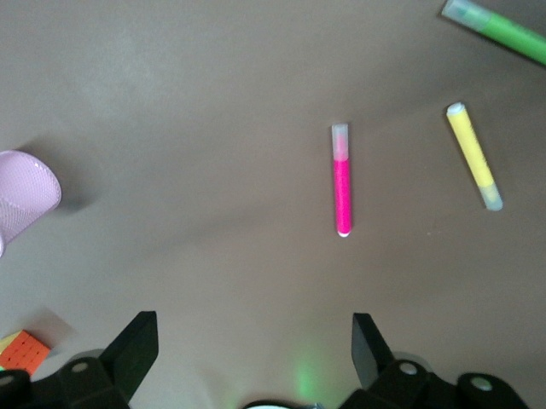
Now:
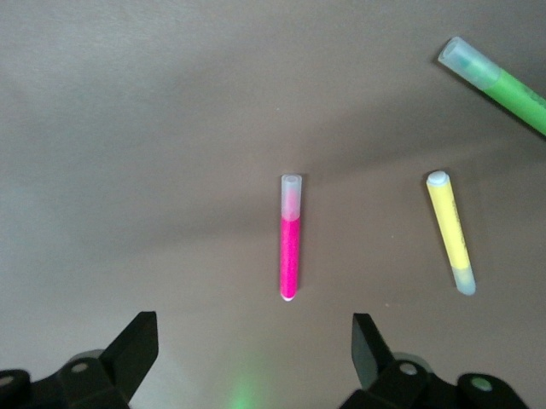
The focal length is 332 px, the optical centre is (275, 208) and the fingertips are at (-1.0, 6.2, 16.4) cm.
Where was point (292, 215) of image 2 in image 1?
[343, 156]
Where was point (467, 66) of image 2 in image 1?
[464, 14]
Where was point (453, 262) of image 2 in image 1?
[479, 181]
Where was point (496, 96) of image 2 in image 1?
[491, 34]
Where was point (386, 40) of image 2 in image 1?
[401, 5]
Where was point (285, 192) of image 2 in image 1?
[335, 138]
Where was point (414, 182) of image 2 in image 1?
[437, 116]
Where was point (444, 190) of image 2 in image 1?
[461, 117]
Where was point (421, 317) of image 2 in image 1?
[459, 240]
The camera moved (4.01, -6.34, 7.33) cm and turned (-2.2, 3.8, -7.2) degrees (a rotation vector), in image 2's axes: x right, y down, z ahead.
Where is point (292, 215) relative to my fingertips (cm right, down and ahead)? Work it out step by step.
In image 1: (343, 156)
Lens distortion: small
Corrected for the turn = (343, 156) rotated by (2.2, -3.8, 7.2) degrees = (327, 151)
Disparity in y = 151 - 215 = -64 px
Pixels from centre = 151 - 208 = -57 px
Depth = (focal length * move down - pixels from centre * move ahead) / disparity = (332 * (-6.34) - (-57) * 7.33) / (-64) = (-2104.88 - (-417.81)) / (-64) = -1687.07 / (-64) = 26.4 cm
Right of the camera = (x - centre x) * depth / focal length = (292 - 275) * 26.4 / 332 = 1.4 cm
Down from the camera = (y - centre y) * depth / focal length = (215 - 208) * 26.4 / 332 = 0.6 cm
From the fingertips = (right, down, depth) - fingertips = (1.4, 0.6, 26.4) - (-1.0, 6.2, 16.4) = (2.4, -5.6, 10.0) cm
Between the fingers? no
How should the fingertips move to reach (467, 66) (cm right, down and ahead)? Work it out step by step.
In image 1: (464, 14)
Lens distortion: small
Corrected for the turn = (464, 14) rotated by (2.2, -3.8, 7.2) degrees = (462, 28)
Disparity in y = 28 - 66 = -38 px
Pixels from centre = 28 - 208 = -180 px
Depth = (focal length * move down - pixels from centre * move ahead) / disparity = (332 * (-6.34) - (-180) * 7.33) / (-38) = (-2104.88 - (-1319.4)) / (-38) = -785.48 / (-38) = 20.7 cm
Right of the camera ~ 12.1 cm
Down from the camera ~ -9.0 cm
From the fingertips = (right, down, depth) - fingertips = (12.1, -9.0, 20.7) - (-1.0, 6.2, 16.4) = (13.1, -15.2, 4.3) cm
Between the fingers? no
